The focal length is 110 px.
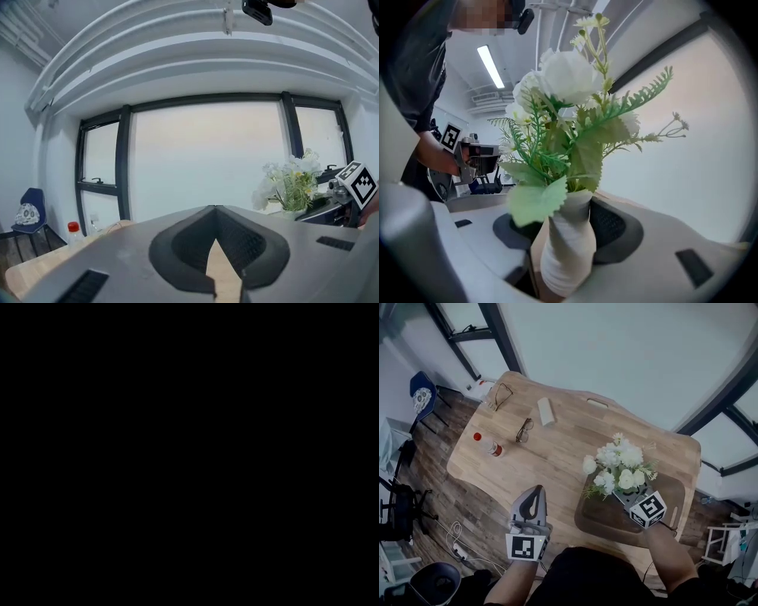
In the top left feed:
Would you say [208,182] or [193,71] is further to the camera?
[208,182]

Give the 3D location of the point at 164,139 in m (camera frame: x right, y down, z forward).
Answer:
(-0.232, -0.111, 1.065)

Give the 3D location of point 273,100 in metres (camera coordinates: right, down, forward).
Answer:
(0.800, -0.510, 0.881)

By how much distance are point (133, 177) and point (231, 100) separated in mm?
1185

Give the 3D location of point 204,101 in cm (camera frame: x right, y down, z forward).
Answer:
(12.4, -46.9, 101.4)

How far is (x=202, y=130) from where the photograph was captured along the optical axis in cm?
99.9

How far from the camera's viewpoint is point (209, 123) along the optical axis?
0.99 meters

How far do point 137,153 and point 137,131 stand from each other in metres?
0.22

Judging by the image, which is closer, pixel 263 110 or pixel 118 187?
pixel 263 110

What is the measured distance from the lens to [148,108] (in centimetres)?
113.3

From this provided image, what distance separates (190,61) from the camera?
0.78 m

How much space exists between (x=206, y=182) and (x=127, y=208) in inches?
31.76

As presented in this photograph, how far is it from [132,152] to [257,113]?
4.150 ft

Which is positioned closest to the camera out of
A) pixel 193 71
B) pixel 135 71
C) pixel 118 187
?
pixel 193 71

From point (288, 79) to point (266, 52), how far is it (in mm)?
291

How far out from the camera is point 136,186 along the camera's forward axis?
106.9 cm

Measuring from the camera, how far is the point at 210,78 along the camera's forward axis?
783 millimetres

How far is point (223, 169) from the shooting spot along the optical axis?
36.11 inches

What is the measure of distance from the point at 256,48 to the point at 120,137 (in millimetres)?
1469

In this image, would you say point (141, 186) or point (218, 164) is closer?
point (218, 164)

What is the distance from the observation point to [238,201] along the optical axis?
856 millimetres

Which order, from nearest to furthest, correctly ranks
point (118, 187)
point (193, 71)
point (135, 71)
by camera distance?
point (193, 71) < point (135, 71) < point (118, 187)

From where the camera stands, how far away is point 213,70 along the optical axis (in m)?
0.71
